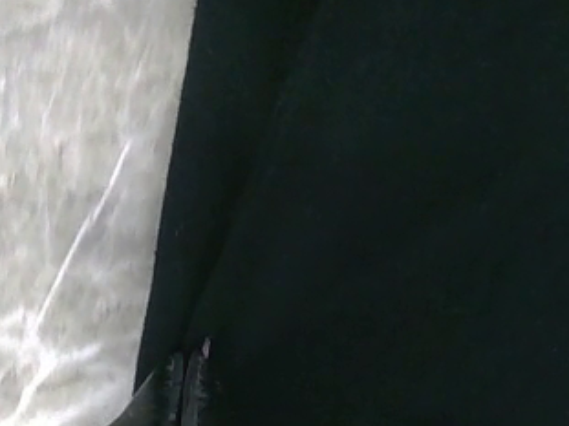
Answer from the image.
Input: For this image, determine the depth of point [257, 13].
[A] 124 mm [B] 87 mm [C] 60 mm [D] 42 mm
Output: A
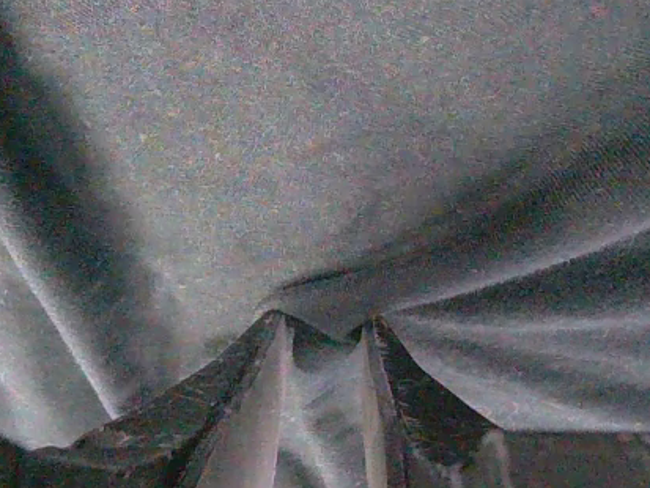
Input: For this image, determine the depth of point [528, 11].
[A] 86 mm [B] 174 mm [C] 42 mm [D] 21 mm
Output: A
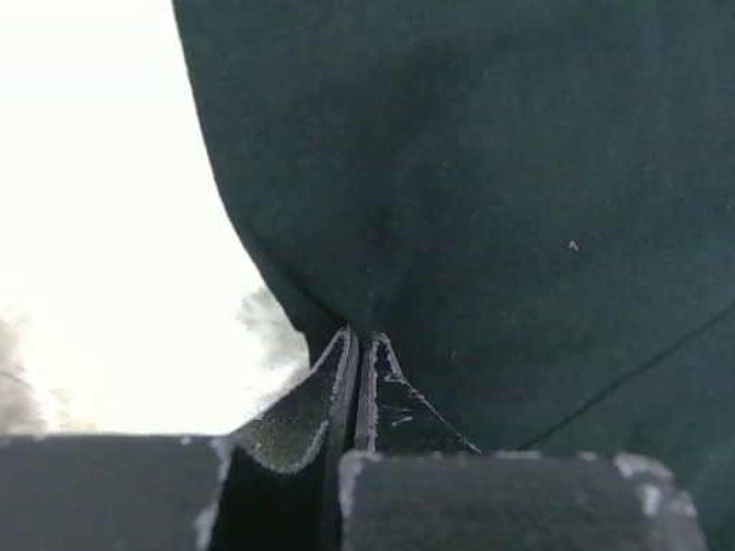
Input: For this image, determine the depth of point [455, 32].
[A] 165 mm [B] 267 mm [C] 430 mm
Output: A
